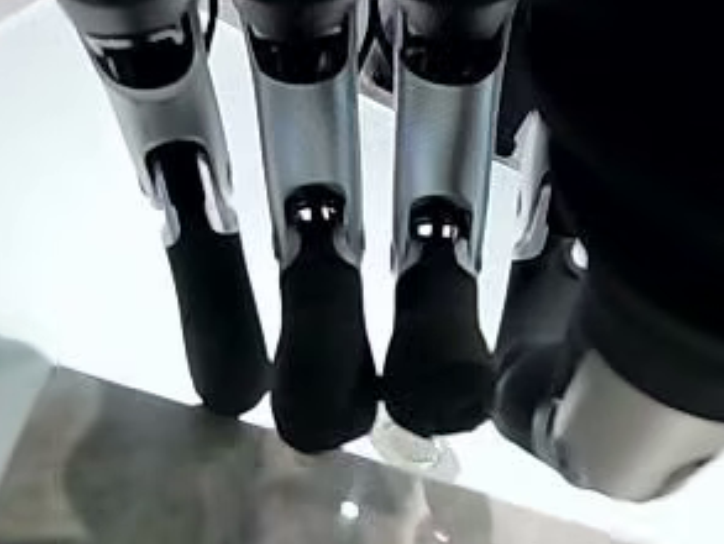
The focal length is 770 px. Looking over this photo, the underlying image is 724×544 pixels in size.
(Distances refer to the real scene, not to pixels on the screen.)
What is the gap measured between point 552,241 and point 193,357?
2.87 inches

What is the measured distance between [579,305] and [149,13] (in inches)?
2.87

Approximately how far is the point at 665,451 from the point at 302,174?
0.246 feet

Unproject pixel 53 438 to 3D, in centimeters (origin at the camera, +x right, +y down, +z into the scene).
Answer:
(-5.4, 2.9, 13.5)

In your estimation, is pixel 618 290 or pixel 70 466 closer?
pixel 618 290

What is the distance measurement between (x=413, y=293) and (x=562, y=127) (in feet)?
0.225

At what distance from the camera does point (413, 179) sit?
135 millimetres

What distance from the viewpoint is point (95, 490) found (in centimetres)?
13.1

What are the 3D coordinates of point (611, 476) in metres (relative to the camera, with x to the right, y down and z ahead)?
(0.038, 0.031, 0.114)

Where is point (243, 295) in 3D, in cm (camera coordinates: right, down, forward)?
(-2.2, 0.5, 14.6)

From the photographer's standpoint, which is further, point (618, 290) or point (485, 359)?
point (485, 359)

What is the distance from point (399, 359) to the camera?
13.2cm

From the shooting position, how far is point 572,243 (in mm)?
150

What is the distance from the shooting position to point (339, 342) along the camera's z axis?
5.35 inches

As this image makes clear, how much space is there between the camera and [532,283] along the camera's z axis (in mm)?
152

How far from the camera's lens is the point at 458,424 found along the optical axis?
5.07 inches

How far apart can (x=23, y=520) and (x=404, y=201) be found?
0.082m

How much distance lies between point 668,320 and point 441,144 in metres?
0.062

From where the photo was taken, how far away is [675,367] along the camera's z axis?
8.6 centimetres

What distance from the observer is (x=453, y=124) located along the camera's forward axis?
0.130 m
